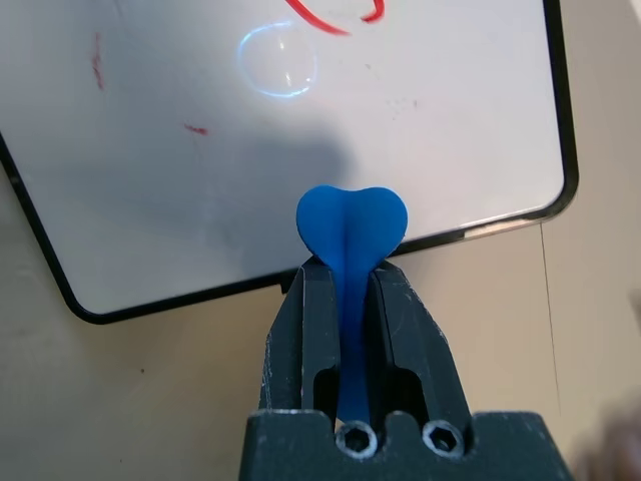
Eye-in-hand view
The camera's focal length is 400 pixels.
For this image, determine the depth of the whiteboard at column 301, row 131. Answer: about 14.4 centimetres
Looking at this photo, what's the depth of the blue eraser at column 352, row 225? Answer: about 11.0 centimetres
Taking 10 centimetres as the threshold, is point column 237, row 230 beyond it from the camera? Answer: yes
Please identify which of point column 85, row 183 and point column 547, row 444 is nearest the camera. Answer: point column 547, row 444
